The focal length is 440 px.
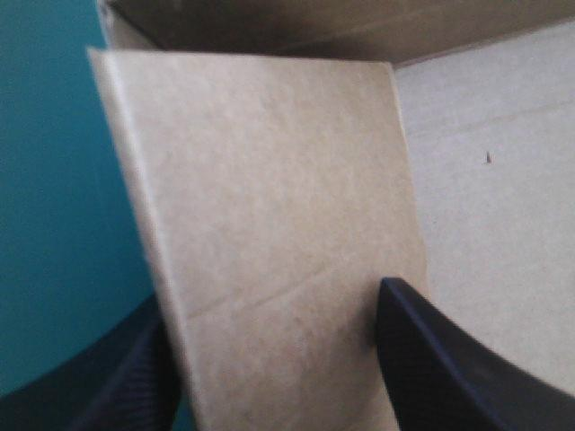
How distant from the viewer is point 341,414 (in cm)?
10.9

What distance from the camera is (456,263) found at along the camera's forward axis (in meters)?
0.18

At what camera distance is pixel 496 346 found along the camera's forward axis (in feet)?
0.59

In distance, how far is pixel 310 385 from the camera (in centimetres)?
9.9

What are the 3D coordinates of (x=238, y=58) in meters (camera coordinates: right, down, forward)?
(-0.009, -0.027, 0.089)

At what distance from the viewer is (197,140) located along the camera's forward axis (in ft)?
0.26

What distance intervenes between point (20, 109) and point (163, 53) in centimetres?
15.0

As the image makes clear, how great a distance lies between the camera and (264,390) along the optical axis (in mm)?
87

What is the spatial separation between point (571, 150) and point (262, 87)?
136 millimetres

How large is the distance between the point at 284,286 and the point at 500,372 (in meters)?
0.04

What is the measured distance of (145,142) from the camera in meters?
0.07

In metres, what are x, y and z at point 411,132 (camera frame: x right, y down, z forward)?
(0.050, -0.024, 0.174)

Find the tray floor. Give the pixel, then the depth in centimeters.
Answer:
[485,198], 17.5 centimeters

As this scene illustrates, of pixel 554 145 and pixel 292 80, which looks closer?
pixel 292 80

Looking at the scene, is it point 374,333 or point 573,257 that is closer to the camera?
point 374,333

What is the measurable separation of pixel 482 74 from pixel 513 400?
13.6cm

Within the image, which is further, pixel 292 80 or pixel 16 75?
pixel 16 75

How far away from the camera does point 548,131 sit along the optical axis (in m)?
0.17
